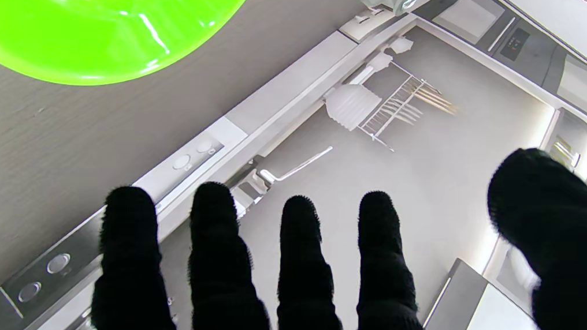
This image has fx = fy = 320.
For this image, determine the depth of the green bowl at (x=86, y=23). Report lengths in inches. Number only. 7.0
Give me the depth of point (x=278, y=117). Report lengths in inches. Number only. 21.9
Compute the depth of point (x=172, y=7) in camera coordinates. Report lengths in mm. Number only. 211
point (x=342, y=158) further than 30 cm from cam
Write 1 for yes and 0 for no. 1
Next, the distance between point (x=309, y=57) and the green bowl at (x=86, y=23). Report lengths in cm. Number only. 49.6
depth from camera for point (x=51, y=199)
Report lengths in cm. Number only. 34.0
